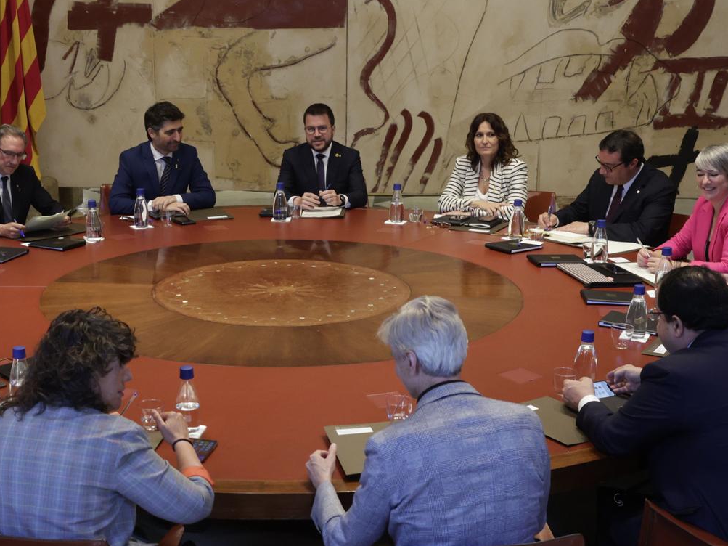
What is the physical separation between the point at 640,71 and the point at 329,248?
435 centimetres

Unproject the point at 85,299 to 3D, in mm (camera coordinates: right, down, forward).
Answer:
(-1118, 105, 4428)

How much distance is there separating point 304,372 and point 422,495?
112cm

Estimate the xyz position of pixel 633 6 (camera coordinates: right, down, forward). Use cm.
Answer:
(202, -201, 877)

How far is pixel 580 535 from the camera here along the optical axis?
7.93ft

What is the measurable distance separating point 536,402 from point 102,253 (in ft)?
8.60

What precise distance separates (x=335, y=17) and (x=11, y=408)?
664 centimetres

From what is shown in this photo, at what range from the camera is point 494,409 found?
2.64 meters

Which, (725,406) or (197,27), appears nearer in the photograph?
(725,406)

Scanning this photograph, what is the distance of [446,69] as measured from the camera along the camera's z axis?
8937 millimetres

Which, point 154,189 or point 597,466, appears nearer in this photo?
point 597,466

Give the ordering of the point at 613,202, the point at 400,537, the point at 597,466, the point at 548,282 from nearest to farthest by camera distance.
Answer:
the point at 400,537 < the point at 597,466 < the point at 548,282 < the point at 613,202

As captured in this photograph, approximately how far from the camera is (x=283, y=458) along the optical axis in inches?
118

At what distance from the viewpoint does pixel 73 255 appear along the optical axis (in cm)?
520

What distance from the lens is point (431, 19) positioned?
884 cm

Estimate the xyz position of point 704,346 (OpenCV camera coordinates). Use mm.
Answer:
(909, 199, 3084)

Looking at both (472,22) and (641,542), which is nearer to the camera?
(641,542)

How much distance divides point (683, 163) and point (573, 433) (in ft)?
20.7

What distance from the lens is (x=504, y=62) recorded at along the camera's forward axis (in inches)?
351

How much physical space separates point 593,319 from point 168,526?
68.7 inches

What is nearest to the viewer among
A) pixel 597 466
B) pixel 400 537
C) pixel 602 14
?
pixel 400 537

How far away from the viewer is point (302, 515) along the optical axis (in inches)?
112

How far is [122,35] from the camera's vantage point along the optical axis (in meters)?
8.85
